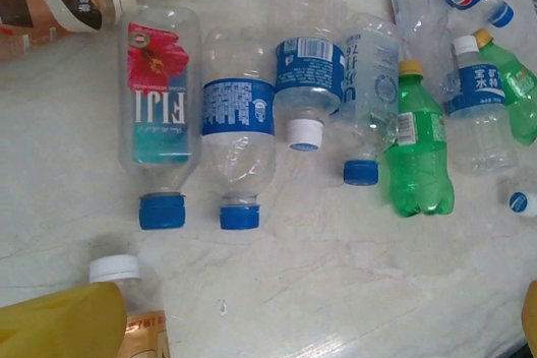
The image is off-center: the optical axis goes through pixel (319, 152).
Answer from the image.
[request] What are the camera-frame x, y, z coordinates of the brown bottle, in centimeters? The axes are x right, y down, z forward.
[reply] [-18.0, -9.1, 25.6]
